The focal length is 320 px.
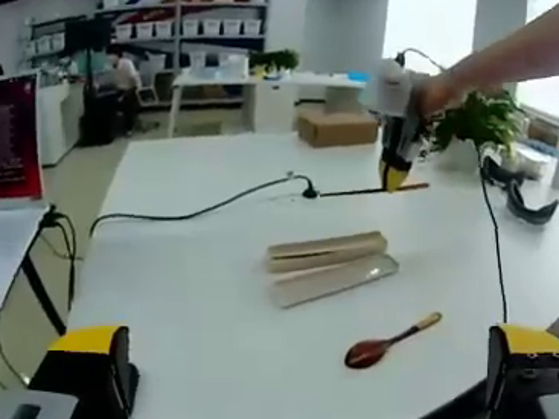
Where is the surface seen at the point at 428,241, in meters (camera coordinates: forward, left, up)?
(0.653, -0.324, -0.075)

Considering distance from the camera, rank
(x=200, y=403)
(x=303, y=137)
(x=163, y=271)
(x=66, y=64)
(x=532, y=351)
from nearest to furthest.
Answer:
(x=532, y=351)
(x=200, y=403)
(x=163, y=271)
(x=303, y=137)
(x=66, y=64)

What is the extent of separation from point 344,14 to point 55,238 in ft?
20.225

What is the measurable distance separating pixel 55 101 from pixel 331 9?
534.7cm

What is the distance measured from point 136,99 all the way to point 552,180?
15.822ft

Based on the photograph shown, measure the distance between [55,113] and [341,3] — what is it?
560.4 centimetres

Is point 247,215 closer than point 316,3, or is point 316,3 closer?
point 247,215

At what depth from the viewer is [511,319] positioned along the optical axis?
1.411 ft

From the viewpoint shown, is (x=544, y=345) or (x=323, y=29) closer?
(x=544, y=345)

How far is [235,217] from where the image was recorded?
28.77 inches

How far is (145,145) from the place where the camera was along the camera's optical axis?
1.153 m

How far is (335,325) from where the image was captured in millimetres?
460

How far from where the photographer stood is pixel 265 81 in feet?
10.230

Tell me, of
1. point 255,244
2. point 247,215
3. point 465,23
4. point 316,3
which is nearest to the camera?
point 255,244

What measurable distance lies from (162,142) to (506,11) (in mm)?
3165

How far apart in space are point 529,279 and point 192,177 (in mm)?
898

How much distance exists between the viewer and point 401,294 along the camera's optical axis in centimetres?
51.1

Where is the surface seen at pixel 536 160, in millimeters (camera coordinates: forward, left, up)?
(965, -1007, 175)

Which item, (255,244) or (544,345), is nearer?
(544,345)

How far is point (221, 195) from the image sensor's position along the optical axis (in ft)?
2.691

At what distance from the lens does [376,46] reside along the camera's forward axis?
4644 millimetres

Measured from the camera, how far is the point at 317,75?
4.190 metres

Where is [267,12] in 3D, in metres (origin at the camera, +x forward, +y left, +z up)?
(5.415, 0.342, 3.756)
